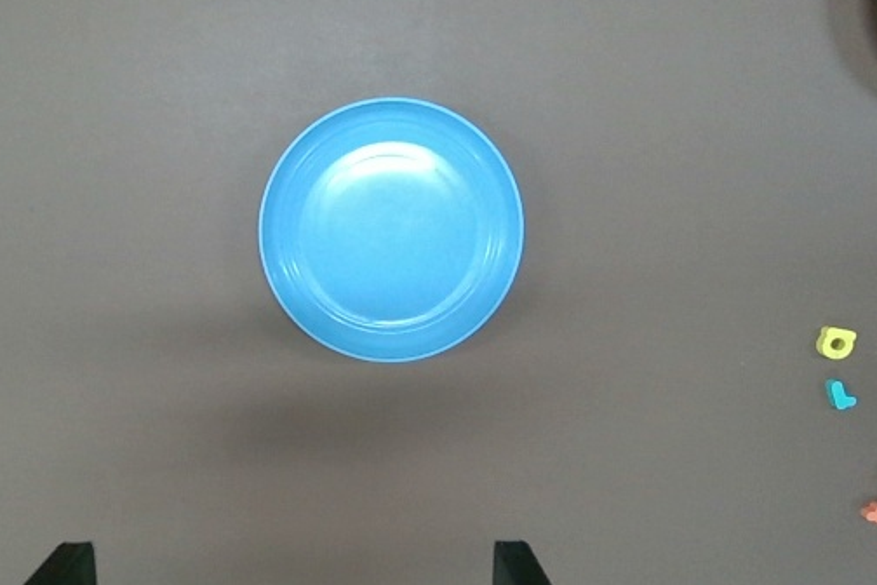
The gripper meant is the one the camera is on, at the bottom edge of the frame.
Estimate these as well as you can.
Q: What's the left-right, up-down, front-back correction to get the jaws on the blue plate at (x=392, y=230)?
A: Travel 50 millimetres to the right, 85 millimetres up and 368 millimetres forward.
